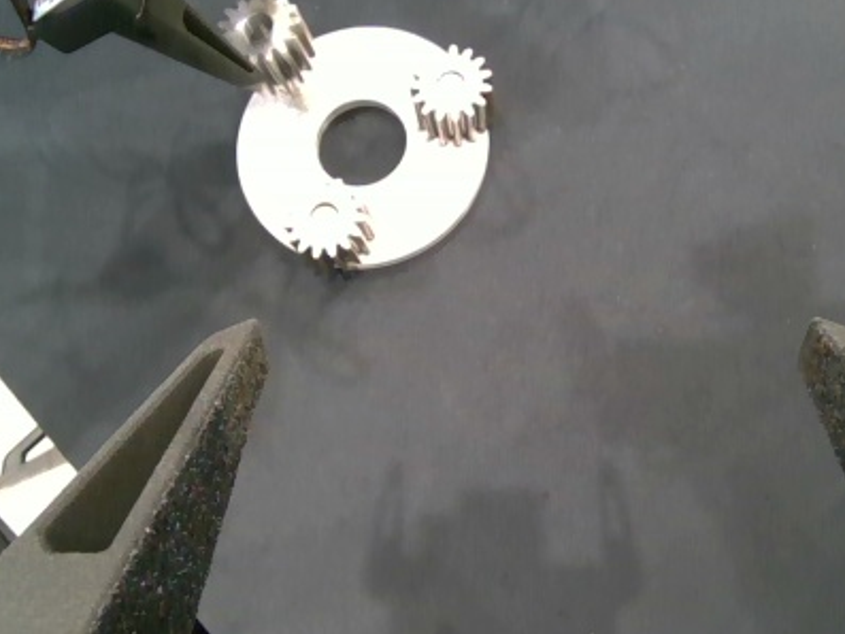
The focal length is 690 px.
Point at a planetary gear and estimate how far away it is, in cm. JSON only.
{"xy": [328, 232], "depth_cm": 33.8}
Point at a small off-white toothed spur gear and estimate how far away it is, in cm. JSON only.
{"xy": [452, 88], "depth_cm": 35.6}
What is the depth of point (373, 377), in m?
0.359
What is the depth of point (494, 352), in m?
0.356
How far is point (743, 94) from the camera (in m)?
0.369
